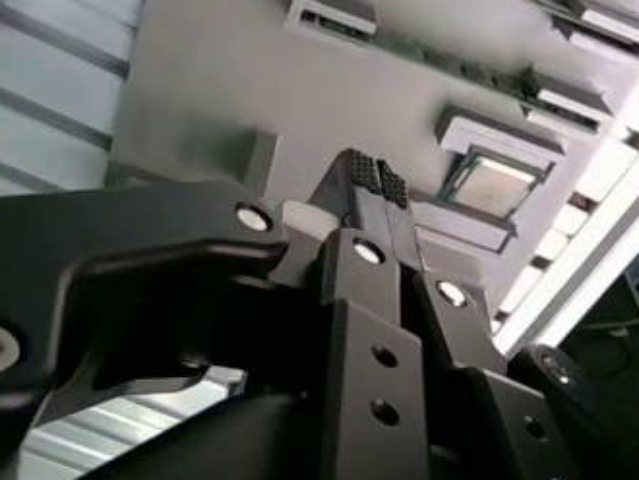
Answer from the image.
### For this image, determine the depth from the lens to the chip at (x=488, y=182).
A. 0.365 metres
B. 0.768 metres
A.

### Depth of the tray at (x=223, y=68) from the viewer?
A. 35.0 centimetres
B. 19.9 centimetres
A.

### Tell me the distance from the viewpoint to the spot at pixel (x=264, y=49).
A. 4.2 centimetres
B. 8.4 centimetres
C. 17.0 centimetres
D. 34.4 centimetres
D.

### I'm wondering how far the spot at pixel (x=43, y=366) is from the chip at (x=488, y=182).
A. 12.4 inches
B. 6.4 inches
A.

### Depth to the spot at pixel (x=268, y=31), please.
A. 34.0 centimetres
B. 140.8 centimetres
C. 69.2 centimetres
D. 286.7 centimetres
A.

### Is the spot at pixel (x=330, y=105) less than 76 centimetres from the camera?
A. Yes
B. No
A.

